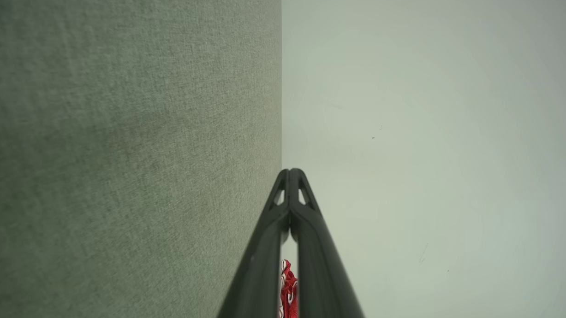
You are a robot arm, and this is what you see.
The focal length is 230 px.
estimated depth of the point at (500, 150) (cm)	36.1
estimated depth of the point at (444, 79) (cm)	34.5
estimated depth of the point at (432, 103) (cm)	36.5
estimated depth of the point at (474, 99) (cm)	34.0
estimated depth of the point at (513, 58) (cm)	31.6
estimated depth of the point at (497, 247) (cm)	41.0
